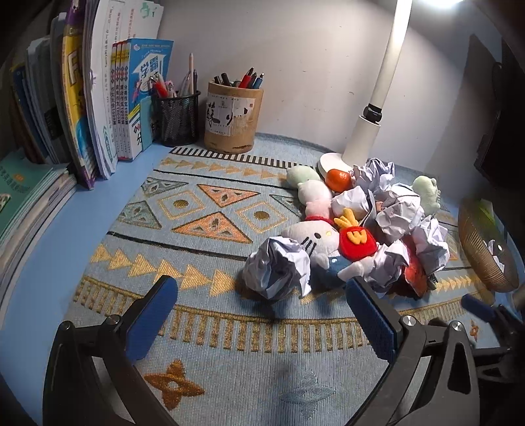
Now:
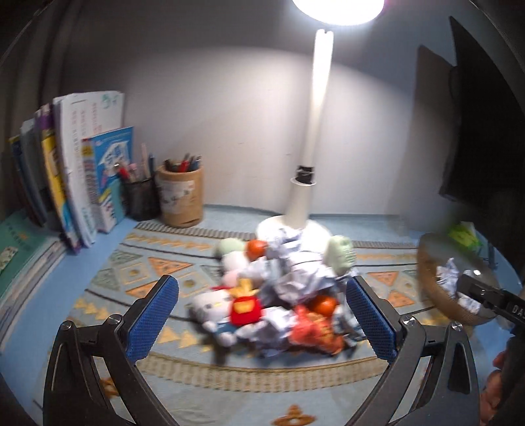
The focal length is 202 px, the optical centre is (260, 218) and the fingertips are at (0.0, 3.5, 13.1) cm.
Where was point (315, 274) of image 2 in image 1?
[418, 208]
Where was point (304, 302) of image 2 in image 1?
[401, 239]
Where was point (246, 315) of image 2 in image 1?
[362, 247]
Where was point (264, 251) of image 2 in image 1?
[352, 182]
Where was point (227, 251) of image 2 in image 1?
[302, 179]
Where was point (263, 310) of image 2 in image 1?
[375, 243]
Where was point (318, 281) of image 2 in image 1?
[419, 217]
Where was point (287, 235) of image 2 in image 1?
[381, 166]
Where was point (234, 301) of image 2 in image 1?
[344, 231]
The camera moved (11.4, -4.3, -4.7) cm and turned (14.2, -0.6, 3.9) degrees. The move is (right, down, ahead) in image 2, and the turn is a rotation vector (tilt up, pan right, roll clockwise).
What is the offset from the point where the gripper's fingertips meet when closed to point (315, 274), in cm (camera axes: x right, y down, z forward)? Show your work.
In image 1: (418, 208)
Lens distortion: too large to triangulate
Depth by eye ≈ 21.6 cm
Right of the camera ≈ 6.2 cm
Down from the camera ≈ 6.2 cm
From the fingertips = (right, down, depth) - fingertips = (6.2, 6.2, 21.6) - (0.0, 3.5, 13.1) = (6.2, 2.7, 8.5) cm
Would the fingertips close on that exact spot? no
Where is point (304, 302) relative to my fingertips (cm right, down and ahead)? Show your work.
In image 1: (401, 239)
Lens distortion: too large to triangulate
Depth by eye ≈ 22.5 cm
Right of the camera ≈ 5.3 cm
Down from the camera ≈ 10.2 cm
From the fingertips = (right, down, depth) - fingertips = (5.3, 10.2, 22.5) - (0.0, 3.5, 13.1) = (5.3, 6.7, 9.4) cm
Would the fingertips close on that exact spot? no
